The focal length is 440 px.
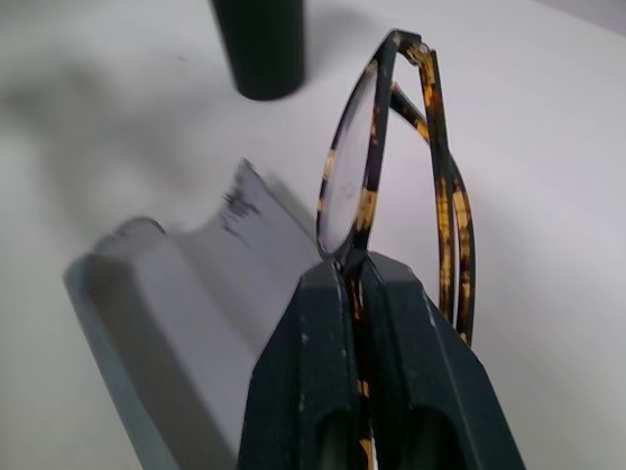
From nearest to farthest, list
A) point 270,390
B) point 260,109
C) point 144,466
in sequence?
point 270,390 < point 144,466 < point 260,109

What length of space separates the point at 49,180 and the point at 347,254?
0.292 meters

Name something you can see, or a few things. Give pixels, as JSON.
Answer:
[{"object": "glasses", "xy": [374, 172]}]

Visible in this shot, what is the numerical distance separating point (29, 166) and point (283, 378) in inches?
13.10

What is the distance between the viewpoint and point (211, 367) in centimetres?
21.8

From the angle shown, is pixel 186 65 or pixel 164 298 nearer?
pixel 164 298

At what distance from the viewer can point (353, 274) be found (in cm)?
8.7

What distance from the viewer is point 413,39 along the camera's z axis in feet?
0.341

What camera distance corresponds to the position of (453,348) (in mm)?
65

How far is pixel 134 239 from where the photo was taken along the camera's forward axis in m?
0.269

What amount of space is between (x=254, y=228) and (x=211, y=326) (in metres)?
0.066

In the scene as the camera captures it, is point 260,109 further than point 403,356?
Yes

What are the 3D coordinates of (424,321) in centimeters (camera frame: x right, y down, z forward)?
(1.7, 1.3, 6.8)

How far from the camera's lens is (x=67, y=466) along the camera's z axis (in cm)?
19.5

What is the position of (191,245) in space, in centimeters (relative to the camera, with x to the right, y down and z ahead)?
(-7.3, 0.6, 26.4)

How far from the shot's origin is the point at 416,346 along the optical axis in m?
0.064

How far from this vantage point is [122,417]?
20.3cm

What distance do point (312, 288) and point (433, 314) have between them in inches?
0.79
